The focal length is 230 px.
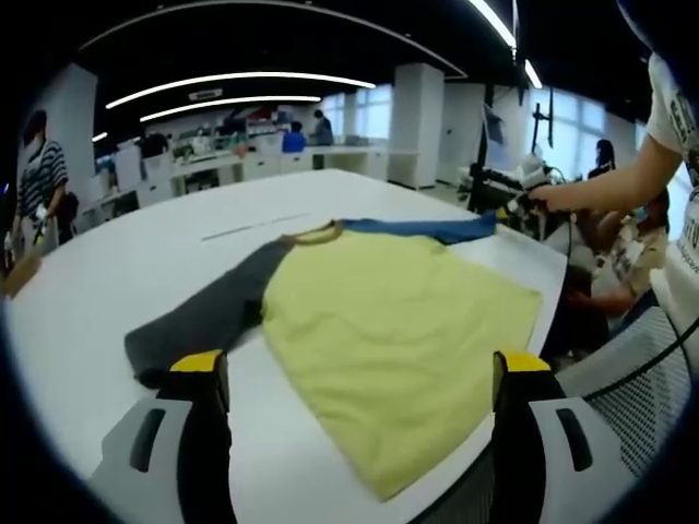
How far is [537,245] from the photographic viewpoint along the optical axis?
49.7 centimetres

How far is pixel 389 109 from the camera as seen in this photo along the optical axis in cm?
412.2

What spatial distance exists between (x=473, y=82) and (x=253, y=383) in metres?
5.210

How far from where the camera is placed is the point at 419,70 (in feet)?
10.024

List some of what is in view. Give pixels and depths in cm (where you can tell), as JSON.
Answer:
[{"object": "big white tabletop", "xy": [98, 295]}, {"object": "shirt", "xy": [393, 328], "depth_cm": 25.8}]

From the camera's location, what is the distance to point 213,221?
0.528m

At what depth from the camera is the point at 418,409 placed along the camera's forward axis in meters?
0.168

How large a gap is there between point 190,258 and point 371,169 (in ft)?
9.778

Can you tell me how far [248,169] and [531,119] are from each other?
4436mm

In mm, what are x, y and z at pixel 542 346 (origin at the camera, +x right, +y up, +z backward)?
(240, -117, -216)

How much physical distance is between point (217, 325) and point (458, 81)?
530.5 centimetres

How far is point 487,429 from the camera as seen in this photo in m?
0.140

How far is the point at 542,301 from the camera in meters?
0.294

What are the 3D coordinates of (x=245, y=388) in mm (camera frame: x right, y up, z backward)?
(-110, -125, -177)

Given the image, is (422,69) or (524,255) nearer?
(524,255)

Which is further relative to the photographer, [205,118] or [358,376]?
[205,118]

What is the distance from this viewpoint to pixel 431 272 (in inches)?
14.28

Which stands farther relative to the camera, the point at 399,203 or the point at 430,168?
the point at 430,168
